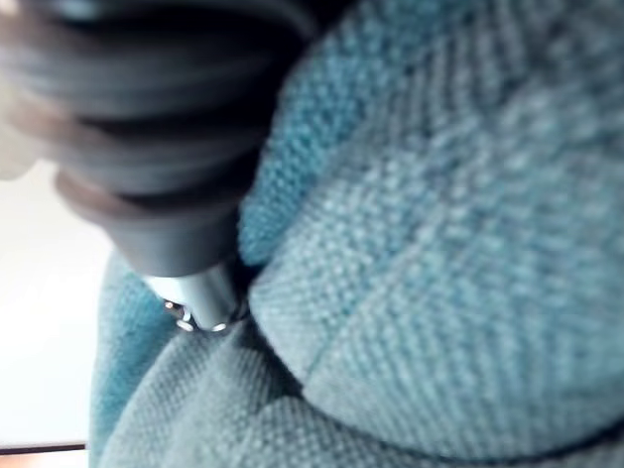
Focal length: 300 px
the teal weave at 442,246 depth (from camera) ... 2 in
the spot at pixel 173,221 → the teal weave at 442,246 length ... 2 in
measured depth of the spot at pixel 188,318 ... 3 in
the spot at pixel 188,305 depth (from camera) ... 3 in
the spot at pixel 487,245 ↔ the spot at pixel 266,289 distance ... 2 in
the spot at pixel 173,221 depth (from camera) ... 2 in
